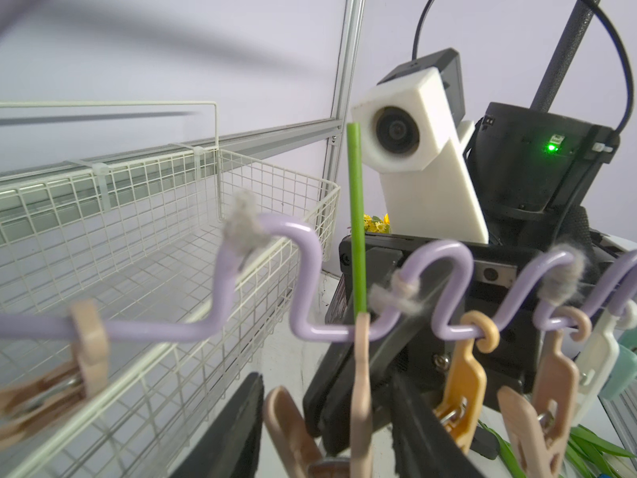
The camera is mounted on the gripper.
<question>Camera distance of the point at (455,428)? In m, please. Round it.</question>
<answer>0.10 metres</answer>
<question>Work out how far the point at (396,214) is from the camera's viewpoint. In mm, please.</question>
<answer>149 millimetres</answer>
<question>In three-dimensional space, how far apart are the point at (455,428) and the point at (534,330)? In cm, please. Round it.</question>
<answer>5 centimetres</answer>
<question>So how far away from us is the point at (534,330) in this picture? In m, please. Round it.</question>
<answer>0.11 metres</answer>
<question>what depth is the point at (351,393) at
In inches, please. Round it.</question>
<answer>3 inches</answer>
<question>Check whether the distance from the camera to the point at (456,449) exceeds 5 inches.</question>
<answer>no</answer>
